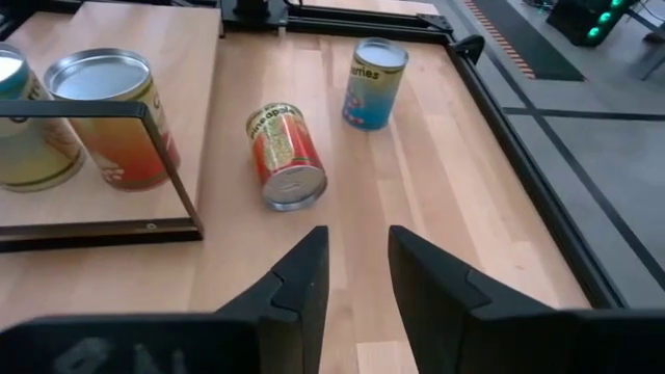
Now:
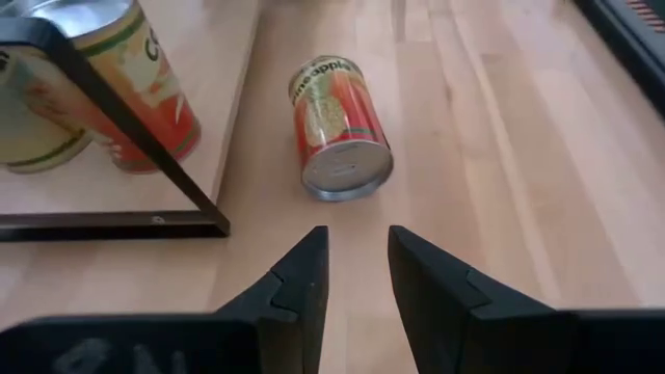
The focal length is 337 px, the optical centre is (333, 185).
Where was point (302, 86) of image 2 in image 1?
[259, 125]
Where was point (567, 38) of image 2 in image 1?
[448, 91]
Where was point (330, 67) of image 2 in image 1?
[280, 111]
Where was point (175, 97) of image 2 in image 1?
[167, 133]
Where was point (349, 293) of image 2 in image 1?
hidden
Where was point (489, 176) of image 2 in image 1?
[394, 191]
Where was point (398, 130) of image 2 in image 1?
[329, 157]
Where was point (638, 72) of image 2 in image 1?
[490, 119]
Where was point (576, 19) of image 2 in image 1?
[454, 77]
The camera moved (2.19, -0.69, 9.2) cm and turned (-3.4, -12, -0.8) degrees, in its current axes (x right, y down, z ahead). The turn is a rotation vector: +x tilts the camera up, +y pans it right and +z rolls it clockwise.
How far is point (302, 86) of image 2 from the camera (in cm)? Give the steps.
Match in image 1: (259, 125)
Lens distortion: small
With the camera's turn undone = (259, 125) rotated by (3.4, 12, 0.8) degrees = (331, 105)
Shift in x = 331 - 302 = 29 px
Pixels from centre = 331 - 333 = -2 px
Depth = (focal length * move right - pixels from centre * move ahead) / shift = (337 * 2.19 - (-2) * 9.2) / 29 = (738.03 - (-18.4)) / 29 = 756.43 / 29 = 26.1 cm
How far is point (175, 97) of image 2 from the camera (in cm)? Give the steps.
Match in image 1: (167, 133)
Lens distortion: small
With the camera's turn undone = (167, 133) rotated by (3.4, 12, 0.8) degrees = (247, 115)
Shift in x = 247 - 175 = 72 px
Pixels from centre = 247 - 333 = -86 px
Depth = (focal length * move right - pixels from centre * move ahead) / shift = (337 * 2.19 - (-86) * 9.2) / 72 = (738.03 - (-791.2)) / 72 = 1529.23 / 72 = 21.2 cm
